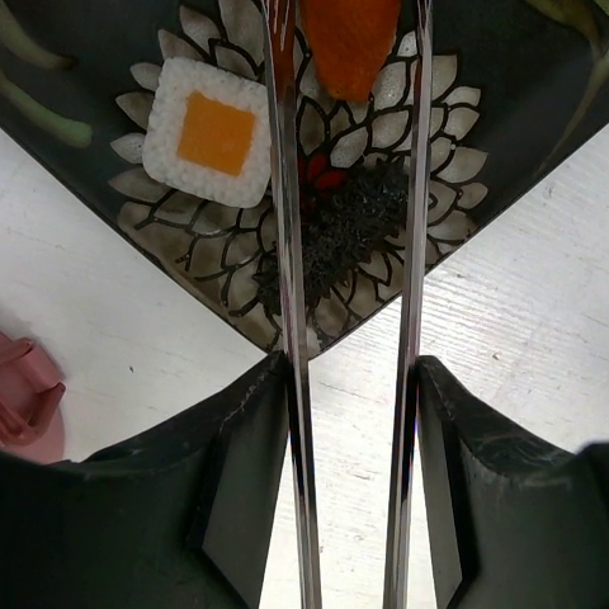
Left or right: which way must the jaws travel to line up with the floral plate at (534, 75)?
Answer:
My answer: right.
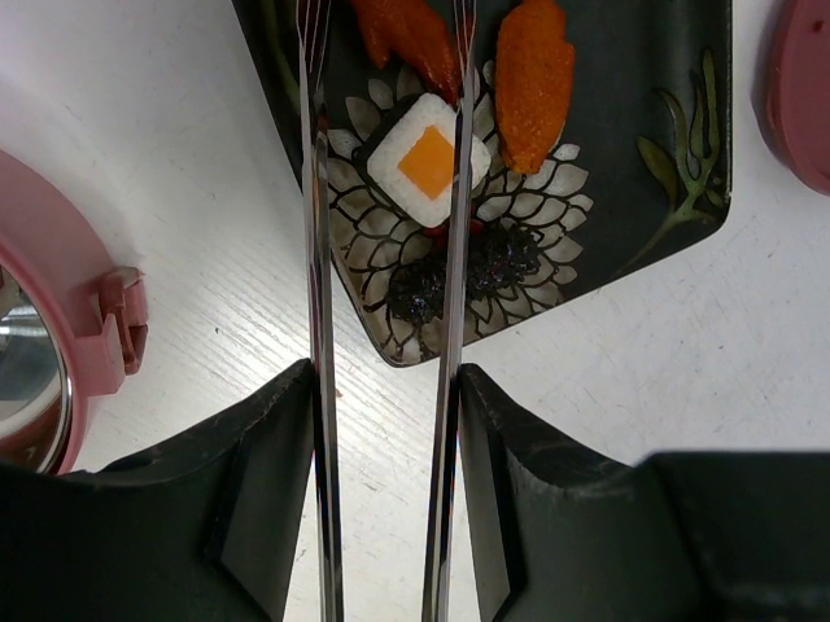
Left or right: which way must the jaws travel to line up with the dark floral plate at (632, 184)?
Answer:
My answer: right.
